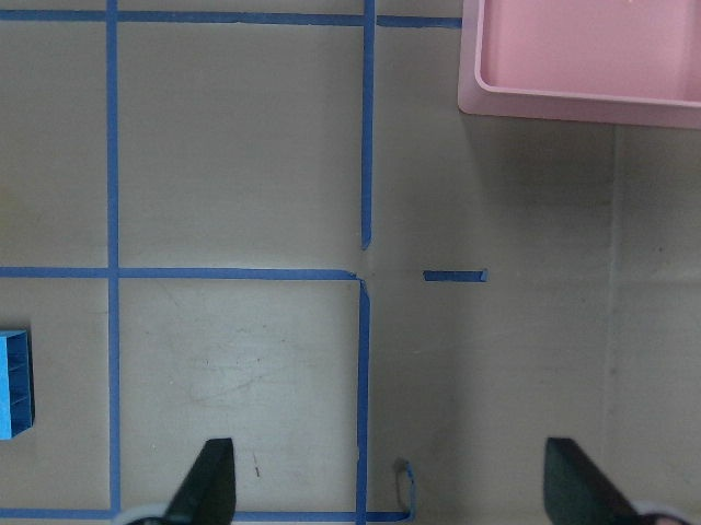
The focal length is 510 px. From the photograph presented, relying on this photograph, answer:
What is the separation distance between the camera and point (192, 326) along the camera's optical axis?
487 mm

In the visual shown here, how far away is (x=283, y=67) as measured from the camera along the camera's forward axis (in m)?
0.47

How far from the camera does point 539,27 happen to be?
474 mm

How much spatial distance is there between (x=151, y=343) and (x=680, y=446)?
53.2 cm

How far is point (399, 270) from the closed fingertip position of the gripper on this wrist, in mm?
333

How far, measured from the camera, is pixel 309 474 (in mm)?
497

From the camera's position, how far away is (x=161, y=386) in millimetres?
490

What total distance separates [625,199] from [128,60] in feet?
1.61

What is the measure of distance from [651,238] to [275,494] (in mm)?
444

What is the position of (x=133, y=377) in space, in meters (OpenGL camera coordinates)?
(-0.215, -0.113, -0.489)

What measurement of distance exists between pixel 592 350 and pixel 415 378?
0.575 feet

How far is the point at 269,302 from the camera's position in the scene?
487 mm

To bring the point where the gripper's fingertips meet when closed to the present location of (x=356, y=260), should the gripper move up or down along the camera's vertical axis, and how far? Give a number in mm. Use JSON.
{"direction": "up", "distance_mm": 59}

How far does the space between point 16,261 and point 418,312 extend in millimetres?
387

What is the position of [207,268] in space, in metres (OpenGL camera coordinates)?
(-0.141, -0.007, -0.485)

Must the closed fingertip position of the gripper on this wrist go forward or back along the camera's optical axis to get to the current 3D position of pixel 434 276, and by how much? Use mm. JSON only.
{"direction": "forward", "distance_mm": 328}

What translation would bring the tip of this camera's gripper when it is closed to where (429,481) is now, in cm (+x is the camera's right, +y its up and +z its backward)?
(6.2, -15.9, -33.9)

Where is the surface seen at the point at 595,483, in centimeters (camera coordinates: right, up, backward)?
(5.6, -5.2, -11.8)

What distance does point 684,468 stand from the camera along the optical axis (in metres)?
0.51

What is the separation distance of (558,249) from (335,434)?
0.923 feet

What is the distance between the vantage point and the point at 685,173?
1.602 feet

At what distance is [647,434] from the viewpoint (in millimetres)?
502
